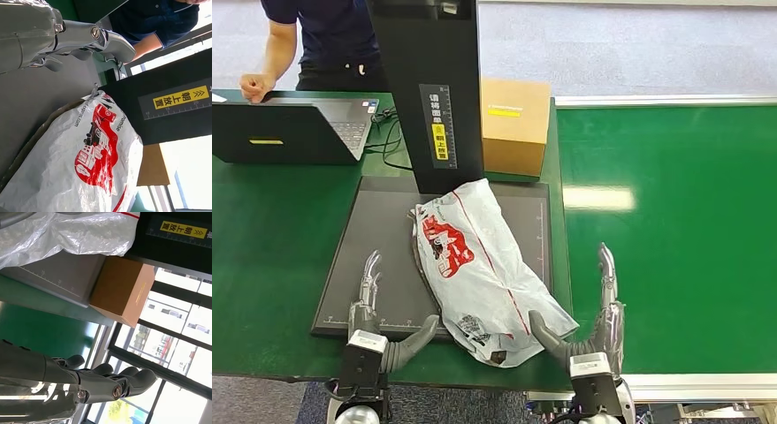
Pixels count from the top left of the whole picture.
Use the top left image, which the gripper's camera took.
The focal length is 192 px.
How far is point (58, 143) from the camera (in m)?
0.22
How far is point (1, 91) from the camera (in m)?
0.24
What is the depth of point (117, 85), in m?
0.40
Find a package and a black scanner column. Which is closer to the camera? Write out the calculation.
Package: at (86, 164), depth ≈ 21.1 cm
Black scanner column: at (197, 101), depth ≈ 32.8 cm
Depths: 21.1 < 32.8
Closer to the camera: package
